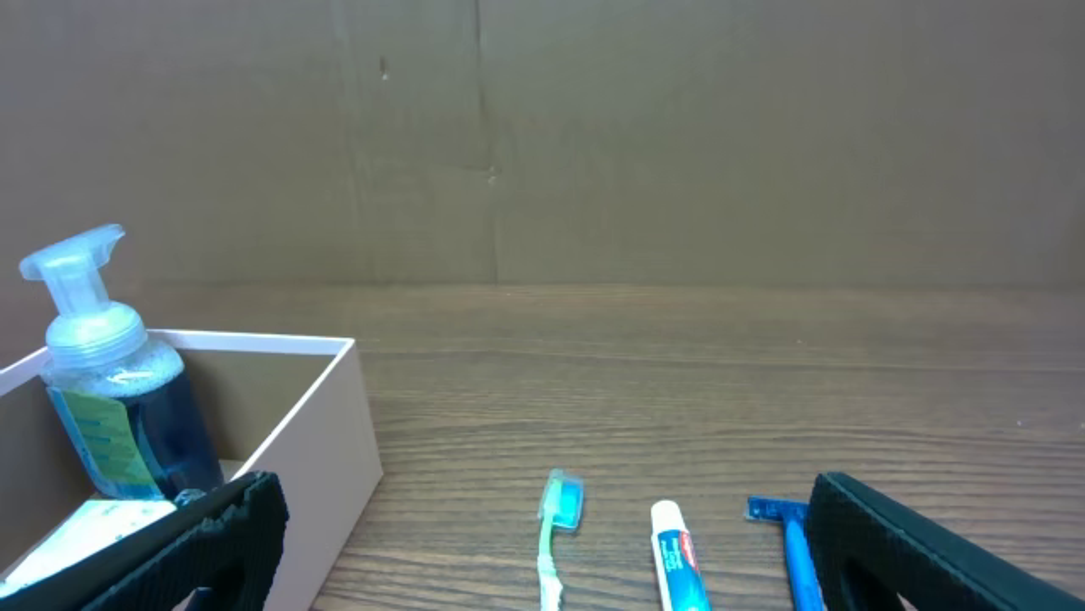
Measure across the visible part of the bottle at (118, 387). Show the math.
True size ≈ 15.4 cm
Edge pixels: (55, 245), (169, 499)
Size in pixels = √((169 − 55)² + (499 − 245)²) = 278 px
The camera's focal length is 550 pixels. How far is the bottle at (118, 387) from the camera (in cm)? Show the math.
Distance = focal length × true size / size in pixels = 550 × 15.4 / 278 = 30.5 cm
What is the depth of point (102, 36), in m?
0.56
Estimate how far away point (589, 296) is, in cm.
60.7
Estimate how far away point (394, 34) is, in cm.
53.7
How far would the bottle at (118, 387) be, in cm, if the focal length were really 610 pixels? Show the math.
Distance = focal length × true size / size in pixels = 610 × 15.4 / 278 = 33.8 cm
